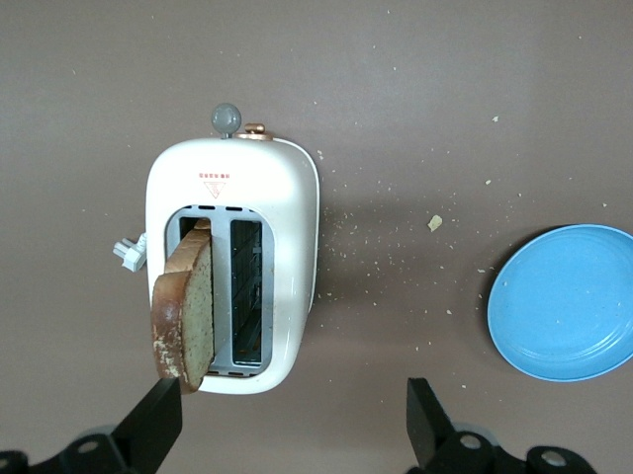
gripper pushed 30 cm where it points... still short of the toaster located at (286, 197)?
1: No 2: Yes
1
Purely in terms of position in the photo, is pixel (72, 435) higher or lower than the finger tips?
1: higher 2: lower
2
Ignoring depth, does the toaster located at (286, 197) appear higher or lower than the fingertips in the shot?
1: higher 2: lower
1
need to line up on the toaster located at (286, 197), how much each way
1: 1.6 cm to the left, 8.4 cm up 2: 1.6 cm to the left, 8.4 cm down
1
